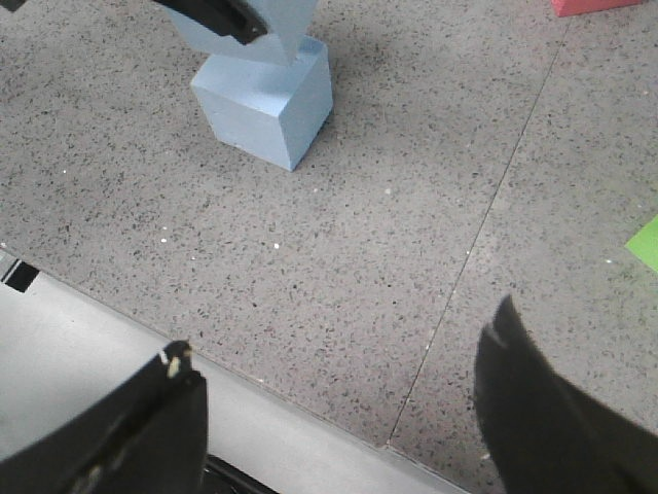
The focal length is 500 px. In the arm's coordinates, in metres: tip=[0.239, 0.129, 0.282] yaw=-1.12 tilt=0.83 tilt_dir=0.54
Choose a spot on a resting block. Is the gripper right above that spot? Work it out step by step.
Resting block: at (269, 98)
Where the gripper would land: (371, 442)
Offset right in the picture ≈ -0.045 m
Offset up in the picture ≈ 0.178 m
Picture right, in the arm's axes = (cos(yaw), sin(yaw)) = (cos(-1.12), sin(-1.12)) = (0.436, -0.900)
Picture up, in the arm's axes = (-sin(yaw), cos(yaw)) = (0.900, 0.436)
Move = offset right × picture right + offset up × picture up = -0.045 × (0.436, -0.900) + 0.178 × (0.900, 0.436) = (0.141, 0.118) m
New position = tip + move = (0.239, 0.129) + (0.141, 0.118) = (0.380, 0.247) m
Length of the move = √(0.141² + 0.118²) = 0.184 m
Lined up (within 0.02 m)? 0.184 ≥ 0.02, so no
